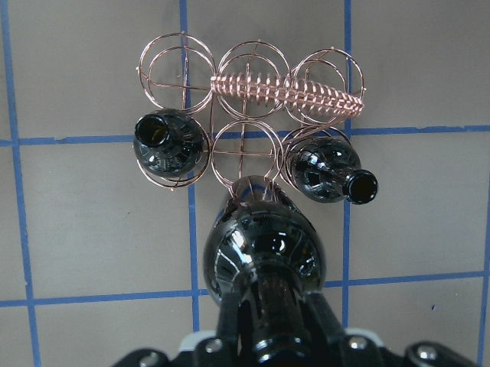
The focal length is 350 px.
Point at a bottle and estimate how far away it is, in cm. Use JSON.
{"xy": [324, 164], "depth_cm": 35.8}
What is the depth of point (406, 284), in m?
0.57
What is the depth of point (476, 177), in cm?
56.1
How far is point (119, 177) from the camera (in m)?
0.52
